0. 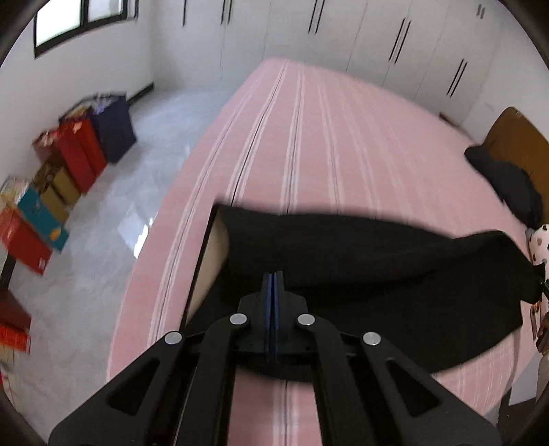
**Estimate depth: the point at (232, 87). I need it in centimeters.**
174.1

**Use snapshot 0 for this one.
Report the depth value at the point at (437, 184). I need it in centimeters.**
46.0

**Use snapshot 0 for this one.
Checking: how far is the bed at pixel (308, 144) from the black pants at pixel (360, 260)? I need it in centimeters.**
27.4

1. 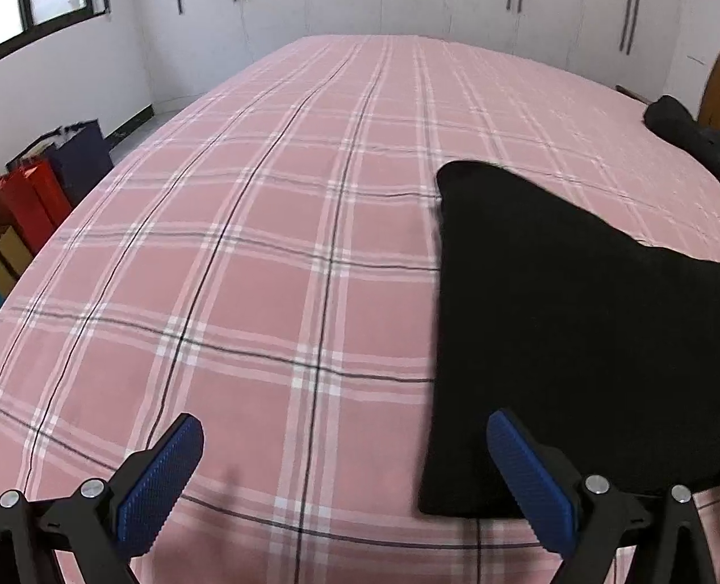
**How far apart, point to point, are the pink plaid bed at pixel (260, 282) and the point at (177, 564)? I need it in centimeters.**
16.9

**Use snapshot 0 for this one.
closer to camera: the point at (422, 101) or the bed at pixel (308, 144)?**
bed at pixel (308, 144)

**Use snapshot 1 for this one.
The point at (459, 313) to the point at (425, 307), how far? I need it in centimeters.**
2.1

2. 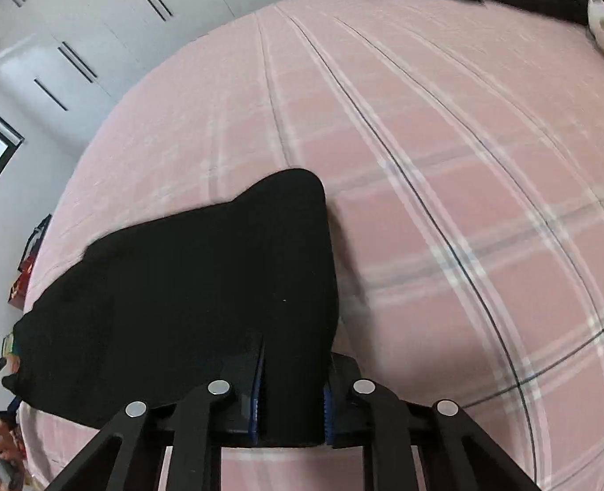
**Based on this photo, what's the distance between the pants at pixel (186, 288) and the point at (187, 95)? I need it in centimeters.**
44.2

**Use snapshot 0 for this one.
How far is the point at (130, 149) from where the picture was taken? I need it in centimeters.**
108.9

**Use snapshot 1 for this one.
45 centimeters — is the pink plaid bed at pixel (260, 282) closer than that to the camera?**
yes

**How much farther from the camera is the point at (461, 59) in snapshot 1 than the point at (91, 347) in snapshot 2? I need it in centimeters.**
54.3

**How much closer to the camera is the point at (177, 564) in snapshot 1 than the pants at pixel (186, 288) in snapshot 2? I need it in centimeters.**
9.6

